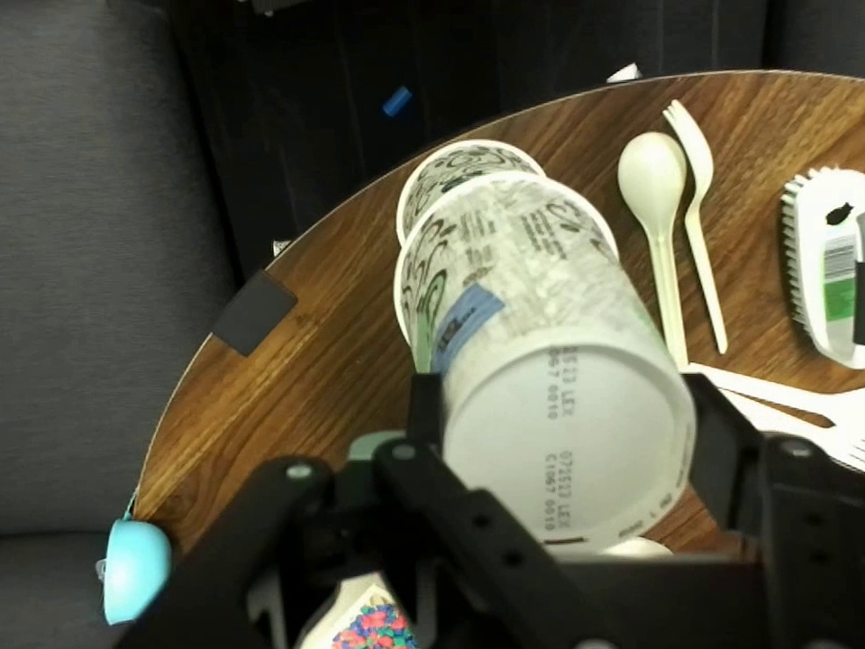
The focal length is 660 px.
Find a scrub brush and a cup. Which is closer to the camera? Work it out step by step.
Scrub brush: at (842, 235), depth ≈ 33.3 cm
Cup: at (569, 434), depth ≈ 14.9 cm
Depths: 14.9 < 33.3
Answer: cup
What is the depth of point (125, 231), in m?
1.030
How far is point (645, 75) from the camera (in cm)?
146.4
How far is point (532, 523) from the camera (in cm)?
15.8
